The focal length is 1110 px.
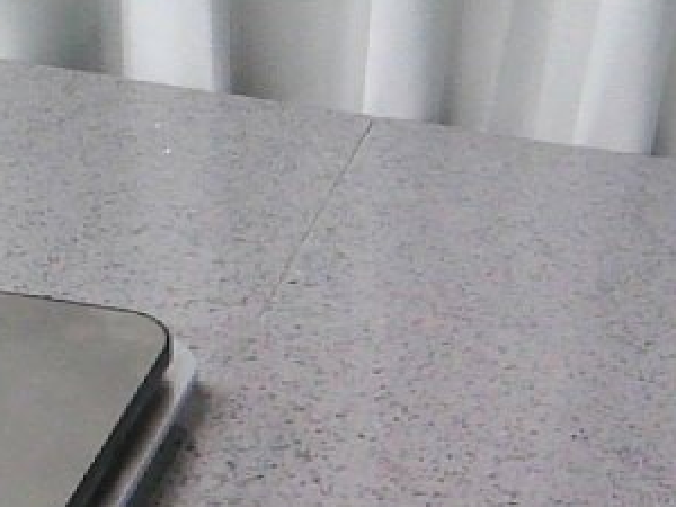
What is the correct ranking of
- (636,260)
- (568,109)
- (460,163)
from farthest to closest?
(568,109) → (460,163) → (636,260)

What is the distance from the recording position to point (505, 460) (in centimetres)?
40.1

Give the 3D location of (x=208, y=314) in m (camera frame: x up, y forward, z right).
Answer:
(-0.026, 0.480, -0.055)

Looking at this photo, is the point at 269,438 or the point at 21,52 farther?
the point at 21,52

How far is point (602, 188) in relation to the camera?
615 millimetres

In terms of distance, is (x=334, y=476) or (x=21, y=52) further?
(x=21, y=52)

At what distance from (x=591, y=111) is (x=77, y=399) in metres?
0.406

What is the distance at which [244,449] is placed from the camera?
0.401 meters

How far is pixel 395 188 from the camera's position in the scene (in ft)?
1.966

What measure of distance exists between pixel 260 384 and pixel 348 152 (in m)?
0.232

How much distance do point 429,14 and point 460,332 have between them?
25.3 cm

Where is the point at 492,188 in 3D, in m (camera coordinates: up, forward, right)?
(0.036, 0.607, 0.085)

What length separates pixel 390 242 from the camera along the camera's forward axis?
546mm

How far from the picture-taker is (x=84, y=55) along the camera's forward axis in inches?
29.45

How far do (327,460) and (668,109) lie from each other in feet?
1.232

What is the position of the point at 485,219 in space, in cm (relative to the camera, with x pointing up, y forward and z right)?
(1.8, 57.1, 7.6)

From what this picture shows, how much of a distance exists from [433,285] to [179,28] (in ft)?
0.905

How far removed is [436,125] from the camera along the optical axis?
0.679 m

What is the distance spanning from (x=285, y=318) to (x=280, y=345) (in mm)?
22

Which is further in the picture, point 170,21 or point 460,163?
point 170,21

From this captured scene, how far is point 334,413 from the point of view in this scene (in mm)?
422

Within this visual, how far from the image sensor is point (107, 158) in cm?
60.9

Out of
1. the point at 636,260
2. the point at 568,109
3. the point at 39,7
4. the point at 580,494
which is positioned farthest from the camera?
the point at 39,7
